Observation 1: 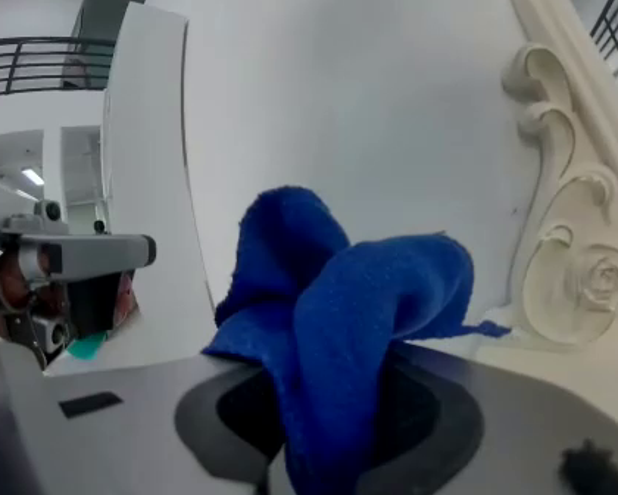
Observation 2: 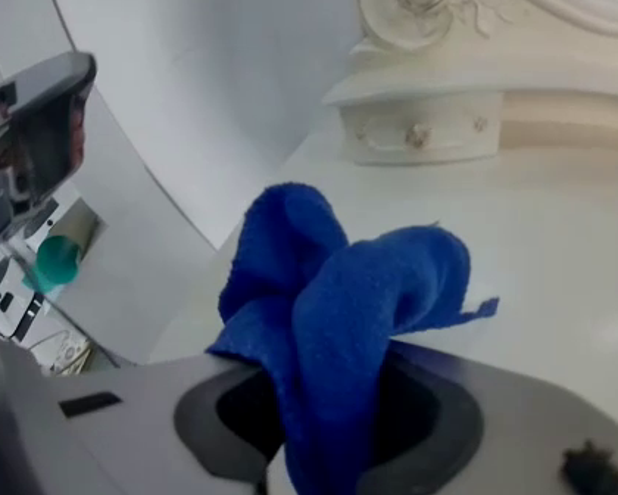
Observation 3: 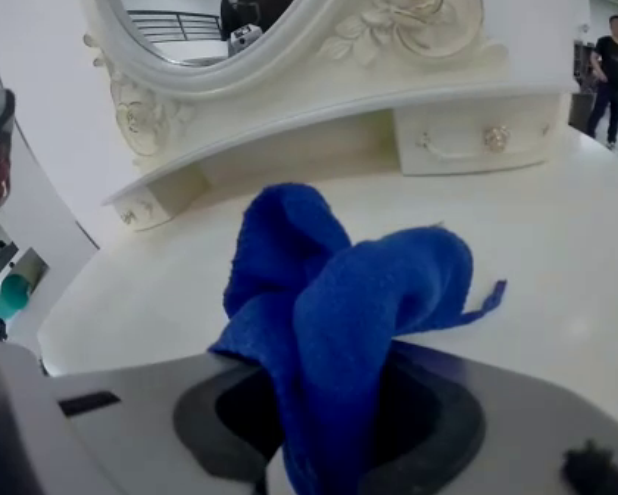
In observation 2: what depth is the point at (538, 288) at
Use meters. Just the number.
0.101
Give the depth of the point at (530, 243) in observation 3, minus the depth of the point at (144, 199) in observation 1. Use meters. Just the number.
-0.508
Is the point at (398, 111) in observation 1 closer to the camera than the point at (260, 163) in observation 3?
yes
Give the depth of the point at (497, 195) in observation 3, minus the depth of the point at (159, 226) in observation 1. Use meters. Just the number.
-0.512
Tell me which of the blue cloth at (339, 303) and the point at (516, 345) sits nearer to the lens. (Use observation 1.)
blue cloth at (339, 303)
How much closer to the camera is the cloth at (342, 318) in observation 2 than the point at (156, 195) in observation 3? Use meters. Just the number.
0.267
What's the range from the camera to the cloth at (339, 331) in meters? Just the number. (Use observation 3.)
0.073
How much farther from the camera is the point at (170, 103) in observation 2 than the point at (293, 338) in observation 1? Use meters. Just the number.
0.387
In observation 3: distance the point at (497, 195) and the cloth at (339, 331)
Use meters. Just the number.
0.192
